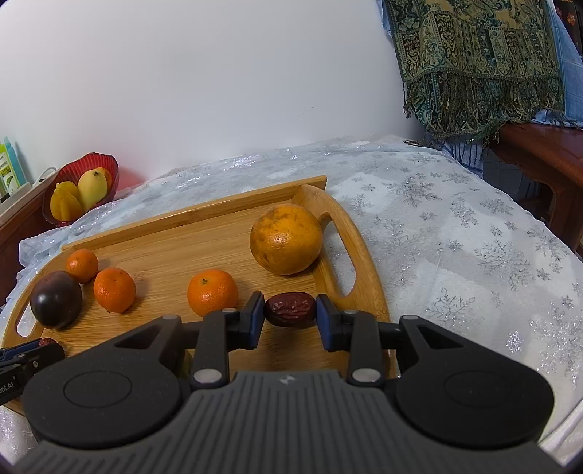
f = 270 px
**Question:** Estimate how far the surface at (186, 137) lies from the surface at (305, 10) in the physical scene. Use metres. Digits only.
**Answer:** 0.404

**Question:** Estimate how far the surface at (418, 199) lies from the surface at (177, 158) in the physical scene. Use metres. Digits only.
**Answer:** 0.549

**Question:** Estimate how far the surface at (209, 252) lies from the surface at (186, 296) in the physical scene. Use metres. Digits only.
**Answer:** 0.053

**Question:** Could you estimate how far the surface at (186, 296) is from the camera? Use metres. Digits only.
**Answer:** 0.203

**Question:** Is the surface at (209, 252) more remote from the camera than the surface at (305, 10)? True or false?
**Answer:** false

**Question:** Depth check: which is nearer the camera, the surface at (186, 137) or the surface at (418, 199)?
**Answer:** surface at (418, 199)

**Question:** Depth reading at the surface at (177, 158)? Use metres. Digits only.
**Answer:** 0.605

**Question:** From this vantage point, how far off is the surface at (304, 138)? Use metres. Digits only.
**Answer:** 0.610

